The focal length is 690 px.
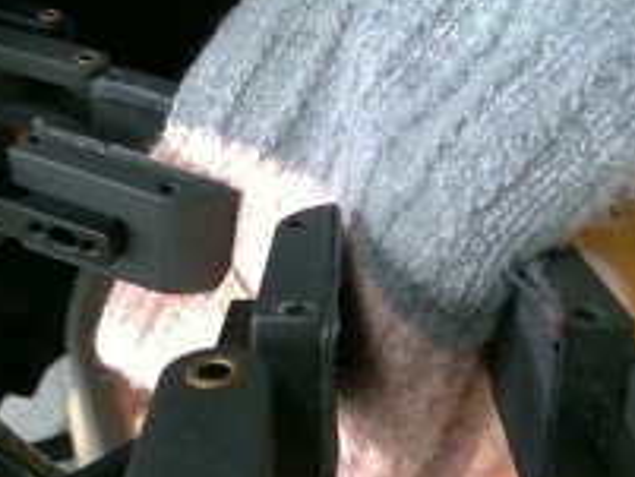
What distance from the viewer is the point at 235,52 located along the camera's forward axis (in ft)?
0.379

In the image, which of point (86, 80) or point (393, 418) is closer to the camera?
point (393, 418)

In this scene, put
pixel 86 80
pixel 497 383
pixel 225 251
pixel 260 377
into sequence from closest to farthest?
1. pixel 260 377
2. pixel 497 383
3. pixel 225 251
4. pixel 86 80

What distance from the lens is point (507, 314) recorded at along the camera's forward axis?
3.38 inches

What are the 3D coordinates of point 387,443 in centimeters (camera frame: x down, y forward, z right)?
(2.7, 9.0, 0.9)

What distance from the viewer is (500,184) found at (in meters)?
0.082

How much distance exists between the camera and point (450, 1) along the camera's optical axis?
9.7 cm

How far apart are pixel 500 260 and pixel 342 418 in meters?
0.031

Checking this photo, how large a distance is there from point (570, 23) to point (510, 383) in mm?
45

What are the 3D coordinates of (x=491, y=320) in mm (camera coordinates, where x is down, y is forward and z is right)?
(10, 86, 22)

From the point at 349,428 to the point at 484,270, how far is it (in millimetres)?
29

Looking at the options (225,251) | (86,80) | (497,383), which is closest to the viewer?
(497,383)

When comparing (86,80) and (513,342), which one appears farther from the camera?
(86,80)

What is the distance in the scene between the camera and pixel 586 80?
3.15 inches

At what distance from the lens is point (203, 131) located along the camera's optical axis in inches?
4.60

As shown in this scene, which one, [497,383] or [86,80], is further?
[86,80]

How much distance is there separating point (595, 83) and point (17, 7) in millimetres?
144

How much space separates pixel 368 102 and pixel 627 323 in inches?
1.92

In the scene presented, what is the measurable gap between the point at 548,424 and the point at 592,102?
3.7cm

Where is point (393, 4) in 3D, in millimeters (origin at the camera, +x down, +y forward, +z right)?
(-36, 104, 12)

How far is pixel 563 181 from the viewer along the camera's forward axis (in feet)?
0.262

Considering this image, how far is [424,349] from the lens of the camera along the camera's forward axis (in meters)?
0.088

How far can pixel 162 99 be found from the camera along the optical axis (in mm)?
149
